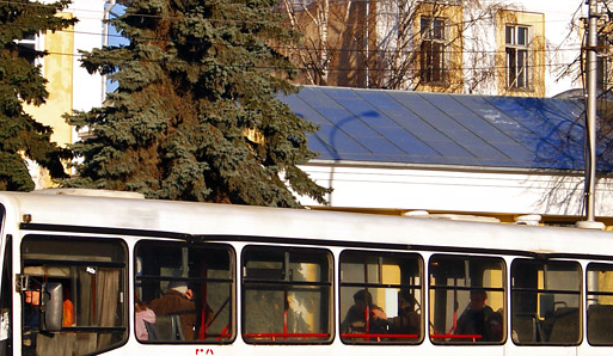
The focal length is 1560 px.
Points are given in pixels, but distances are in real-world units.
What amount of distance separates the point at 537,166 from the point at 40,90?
1279 cm

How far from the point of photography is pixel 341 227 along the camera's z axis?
1542 cm

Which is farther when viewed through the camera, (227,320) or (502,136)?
(502,136)

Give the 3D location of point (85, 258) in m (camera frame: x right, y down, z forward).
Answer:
(-1.86, 0.68, 13.09)

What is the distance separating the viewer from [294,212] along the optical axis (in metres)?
15.0

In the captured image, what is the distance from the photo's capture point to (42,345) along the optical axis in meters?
12.6

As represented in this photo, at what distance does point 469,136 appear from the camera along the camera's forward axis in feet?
120

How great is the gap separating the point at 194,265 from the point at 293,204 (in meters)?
12.7

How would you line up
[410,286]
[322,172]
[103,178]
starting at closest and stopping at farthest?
[410,286] → [103,178] → [322,172]

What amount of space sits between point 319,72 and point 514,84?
28.7 feet

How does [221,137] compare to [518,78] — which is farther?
[518,78]

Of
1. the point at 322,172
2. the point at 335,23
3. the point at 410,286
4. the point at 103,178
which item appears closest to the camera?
the point at 410,286

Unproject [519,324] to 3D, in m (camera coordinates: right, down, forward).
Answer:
(2.31, 1.59, 17.12)

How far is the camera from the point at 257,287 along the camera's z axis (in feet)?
47.7

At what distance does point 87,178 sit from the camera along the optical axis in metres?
25.7

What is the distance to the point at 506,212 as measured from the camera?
3476 centimetres

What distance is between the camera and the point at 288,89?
1063 inches

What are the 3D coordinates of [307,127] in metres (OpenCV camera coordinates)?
(0.02, -0.89, 27.48)

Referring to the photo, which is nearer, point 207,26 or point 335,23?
point 207,26

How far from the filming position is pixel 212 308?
1409 cm

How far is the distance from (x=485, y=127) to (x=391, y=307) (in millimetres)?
22144

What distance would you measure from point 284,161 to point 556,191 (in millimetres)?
10274

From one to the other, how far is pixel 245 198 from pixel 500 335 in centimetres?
981
